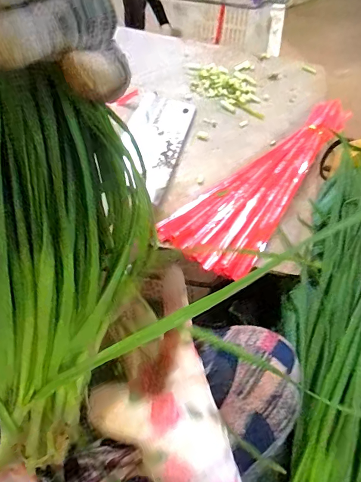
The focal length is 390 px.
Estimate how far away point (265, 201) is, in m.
0.537
